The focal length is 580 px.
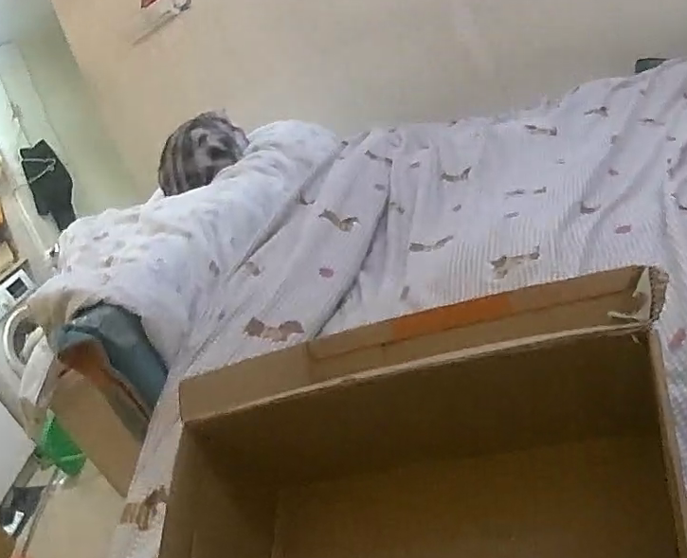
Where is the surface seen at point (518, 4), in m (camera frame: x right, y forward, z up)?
(0.443, 1.550, 0.844)

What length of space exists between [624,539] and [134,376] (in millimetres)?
604

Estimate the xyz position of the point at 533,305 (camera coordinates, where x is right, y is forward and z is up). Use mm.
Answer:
(147, 441, -19)

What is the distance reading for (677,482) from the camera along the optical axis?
7.44 inches

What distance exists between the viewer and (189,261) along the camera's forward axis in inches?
33.83

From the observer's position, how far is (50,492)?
85.94 inches

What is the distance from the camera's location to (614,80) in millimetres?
1387

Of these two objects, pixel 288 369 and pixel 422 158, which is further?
pixel 422 158

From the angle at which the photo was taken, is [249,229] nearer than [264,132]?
Yes

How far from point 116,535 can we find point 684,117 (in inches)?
49.82

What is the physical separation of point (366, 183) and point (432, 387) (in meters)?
0.857

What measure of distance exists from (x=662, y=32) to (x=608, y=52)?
18.1 centimetres

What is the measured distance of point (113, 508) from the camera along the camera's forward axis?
1754 mm

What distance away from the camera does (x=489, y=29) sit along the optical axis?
160.0cm

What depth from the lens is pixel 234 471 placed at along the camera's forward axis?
1.255ft

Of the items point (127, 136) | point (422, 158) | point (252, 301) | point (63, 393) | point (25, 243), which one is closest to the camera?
point (252, 301)

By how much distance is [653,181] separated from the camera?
0.807 metres

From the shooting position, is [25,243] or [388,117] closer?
[388,117]

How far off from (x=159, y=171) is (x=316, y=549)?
3.665 ft

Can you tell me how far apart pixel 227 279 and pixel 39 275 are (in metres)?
2.752

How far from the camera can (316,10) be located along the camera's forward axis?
5.445 ft

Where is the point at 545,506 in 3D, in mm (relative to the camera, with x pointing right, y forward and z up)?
(117, 307, -132)

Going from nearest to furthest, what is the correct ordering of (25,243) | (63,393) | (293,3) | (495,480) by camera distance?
(495,480) < (63,393) < (293,3) < (25,243)
